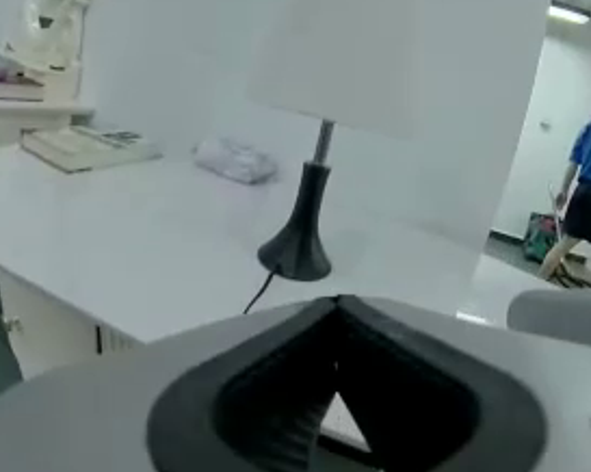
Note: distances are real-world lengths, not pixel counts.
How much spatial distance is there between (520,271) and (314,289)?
1.535 ft

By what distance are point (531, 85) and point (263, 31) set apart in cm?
63.4

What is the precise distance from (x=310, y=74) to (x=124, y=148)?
0.515 m

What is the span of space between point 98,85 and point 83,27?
0.264 meters

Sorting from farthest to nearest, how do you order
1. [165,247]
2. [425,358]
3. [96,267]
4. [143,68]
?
1. [143,68]
2. [165,247]
3. [96,267]
4. [425,358]

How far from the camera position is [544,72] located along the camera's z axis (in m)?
2.448

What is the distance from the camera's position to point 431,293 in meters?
0.470

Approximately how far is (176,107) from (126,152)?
0.295m

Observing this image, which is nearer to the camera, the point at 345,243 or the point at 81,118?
the point at 345,243

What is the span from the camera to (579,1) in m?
1.857

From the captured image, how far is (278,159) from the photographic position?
78.4 centimetres

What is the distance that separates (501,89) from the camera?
0.548 meters

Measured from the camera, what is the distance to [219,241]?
47.4 cm

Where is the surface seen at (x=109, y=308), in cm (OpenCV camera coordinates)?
(-17.4, 7.5, 30.1)

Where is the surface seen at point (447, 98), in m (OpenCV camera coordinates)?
(0.318, -0.275, 0.596)

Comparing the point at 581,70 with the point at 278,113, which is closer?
the point at 278,113

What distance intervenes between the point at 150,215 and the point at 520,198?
357.2cm

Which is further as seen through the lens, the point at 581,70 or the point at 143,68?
the point at 581,70

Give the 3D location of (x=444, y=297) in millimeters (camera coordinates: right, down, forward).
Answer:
(213, 97, 463)

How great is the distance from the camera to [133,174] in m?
0.604

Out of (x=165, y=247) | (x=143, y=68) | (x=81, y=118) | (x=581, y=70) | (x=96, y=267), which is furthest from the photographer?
(x=581, y=70)

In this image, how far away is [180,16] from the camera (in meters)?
0.769

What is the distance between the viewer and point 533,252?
2.768 m
